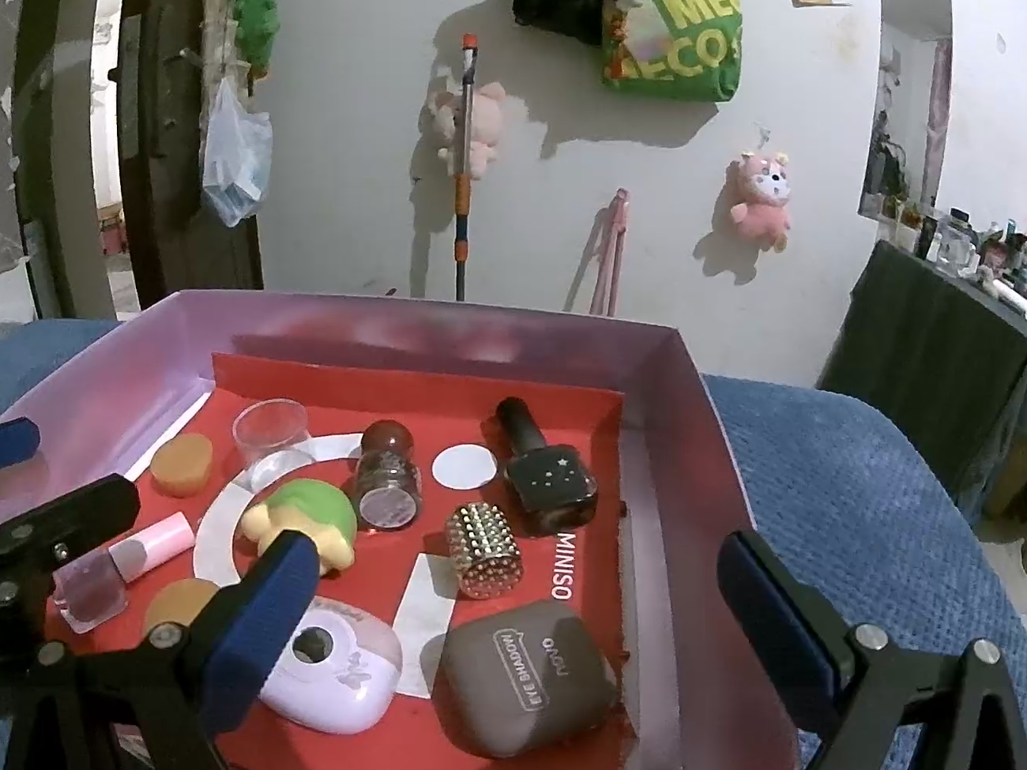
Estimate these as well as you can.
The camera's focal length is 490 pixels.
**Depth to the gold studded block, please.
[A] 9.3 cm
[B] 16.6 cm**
[B]

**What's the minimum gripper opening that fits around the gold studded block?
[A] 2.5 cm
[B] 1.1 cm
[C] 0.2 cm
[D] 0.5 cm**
[A]

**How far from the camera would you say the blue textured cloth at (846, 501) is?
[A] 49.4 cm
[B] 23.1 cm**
[B]

